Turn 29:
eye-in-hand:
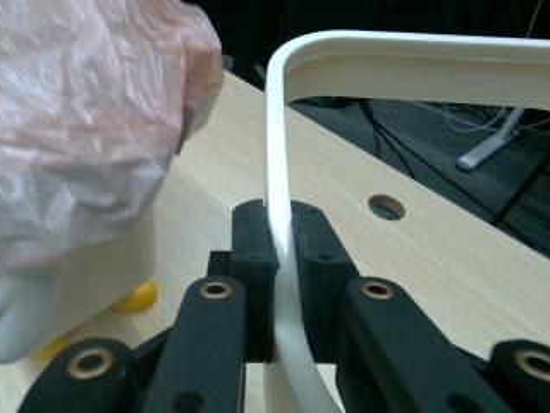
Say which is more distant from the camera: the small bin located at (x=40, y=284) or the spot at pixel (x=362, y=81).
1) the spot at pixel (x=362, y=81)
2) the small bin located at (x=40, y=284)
1)
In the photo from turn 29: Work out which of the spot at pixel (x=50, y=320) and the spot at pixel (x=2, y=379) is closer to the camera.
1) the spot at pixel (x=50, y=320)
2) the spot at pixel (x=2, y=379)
1)
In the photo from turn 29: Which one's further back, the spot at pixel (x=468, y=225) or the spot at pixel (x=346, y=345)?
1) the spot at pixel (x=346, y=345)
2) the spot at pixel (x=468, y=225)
2)
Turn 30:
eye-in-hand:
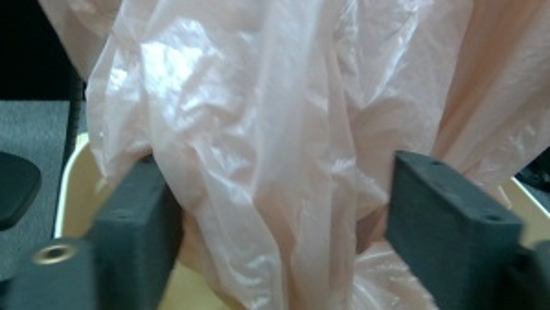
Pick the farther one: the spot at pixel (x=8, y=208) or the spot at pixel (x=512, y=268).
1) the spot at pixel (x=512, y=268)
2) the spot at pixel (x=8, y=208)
2)
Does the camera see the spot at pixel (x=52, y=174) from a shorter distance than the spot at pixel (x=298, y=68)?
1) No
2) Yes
1)
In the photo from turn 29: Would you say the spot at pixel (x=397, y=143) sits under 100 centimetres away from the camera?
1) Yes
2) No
2)
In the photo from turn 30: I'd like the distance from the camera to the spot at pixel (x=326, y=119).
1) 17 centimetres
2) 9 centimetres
2)
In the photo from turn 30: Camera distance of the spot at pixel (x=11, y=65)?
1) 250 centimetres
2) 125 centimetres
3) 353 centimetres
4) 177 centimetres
2)
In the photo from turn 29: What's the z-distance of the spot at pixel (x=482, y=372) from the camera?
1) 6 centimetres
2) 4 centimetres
1)
